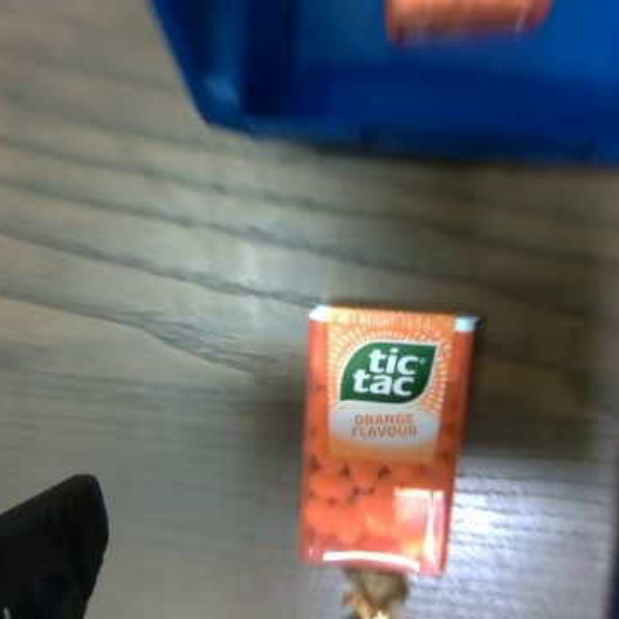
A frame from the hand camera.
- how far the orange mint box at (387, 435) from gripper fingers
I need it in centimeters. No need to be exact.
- 4 cm
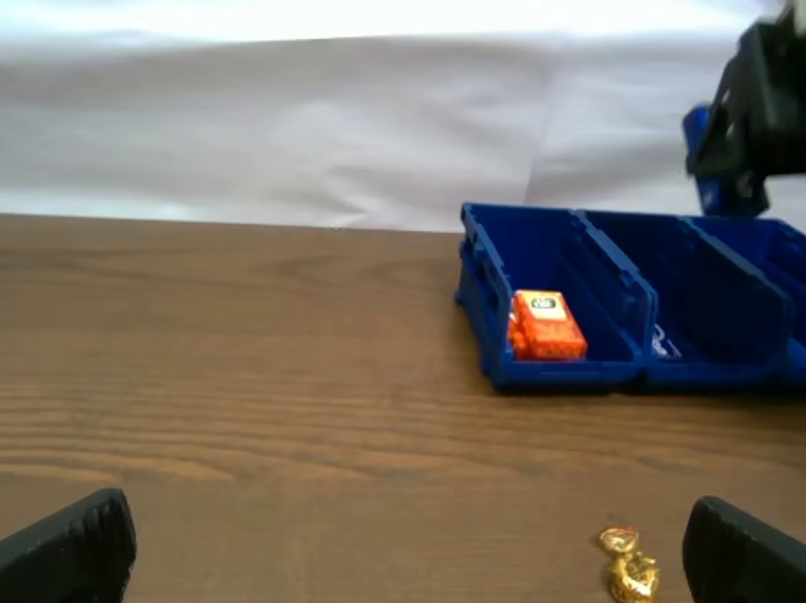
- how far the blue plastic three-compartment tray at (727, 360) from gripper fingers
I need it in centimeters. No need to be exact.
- 41 cm
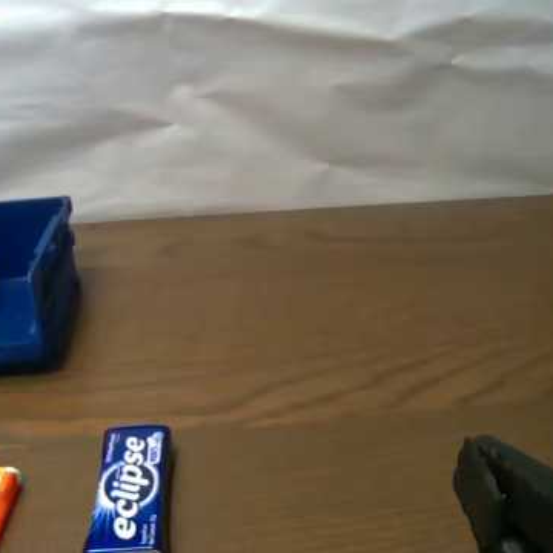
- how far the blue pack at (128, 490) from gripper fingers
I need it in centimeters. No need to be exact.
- 19 cm
